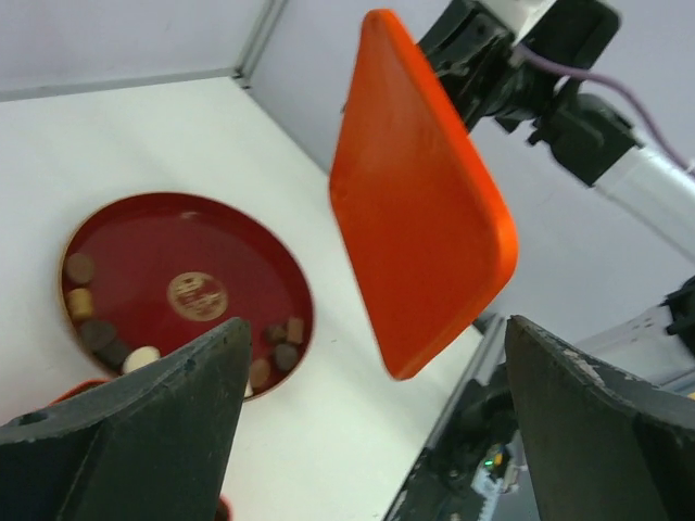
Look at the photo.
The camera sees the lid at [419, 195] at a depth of 26 cm.
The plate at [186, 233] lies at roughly 64 cm from the camera.
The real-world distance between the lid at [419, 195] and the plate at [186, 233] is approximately 46 cm.
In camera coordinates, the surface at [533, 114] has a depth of 42 cm.
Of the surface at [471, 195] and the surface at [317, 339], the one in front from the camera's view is the surface at [471, 195].
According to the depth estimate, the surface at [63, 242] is 55 cm from the camera.
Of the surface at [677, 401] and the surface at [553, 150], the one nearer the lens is the surface at [677, 401].
